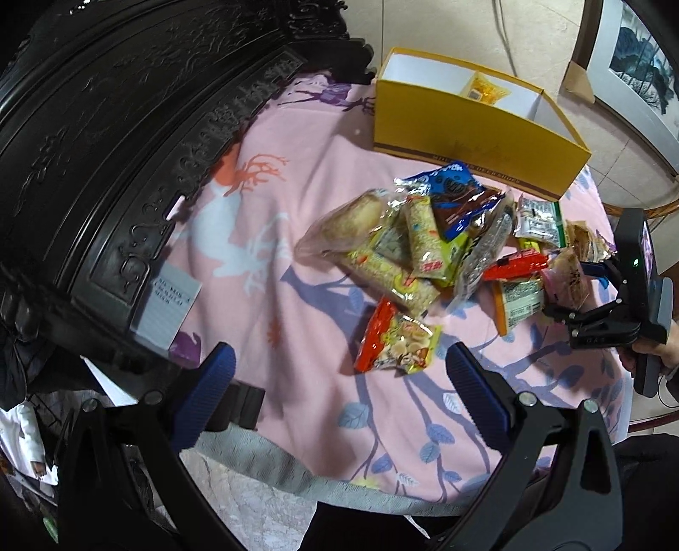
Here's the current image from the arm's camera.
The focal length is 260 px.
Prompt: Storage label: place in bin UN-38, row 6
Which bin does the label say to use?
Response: Bin UN-38

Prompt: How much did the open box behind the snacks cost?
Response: The photo can't tell me what the box cost.

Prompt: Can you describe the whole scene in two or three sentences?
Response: A pile of colourful wrapped snacks lies on a pink cloth printed with deer and leafy branches, with an open yellow box behind it. Dark carved furniture fills the left side, and a hand at the right holds a black device near the packets. Two dark gripper jaws with blue pads reach in from the bottom, and pale floor tiles show at the edges.

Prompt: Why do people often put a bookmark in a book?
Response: It helps them find the page where they stopped reading.

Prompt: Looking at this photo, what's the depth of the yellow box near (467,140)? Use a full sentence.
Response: The camera is separated from the yellow box near (467,140) by 29.4 cm.

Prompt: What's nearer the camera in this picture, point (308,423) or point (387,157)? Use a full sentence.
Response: Of point (387,157) and point (308,423), the one nearer the lens is point (308,423).

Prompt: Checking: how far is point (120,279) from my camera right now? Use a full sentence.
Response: Along the camera's viewing axis, point (120,279) is 20.0 cm out.

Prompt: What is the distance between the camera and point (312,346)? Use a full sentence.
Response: Point (312,346) is at a depth of 24.2 cm.

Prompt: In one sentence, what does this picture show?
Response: A gripper's two jaws reach over a pink patterned cloth holding a pile of packaged snacks and an open box.

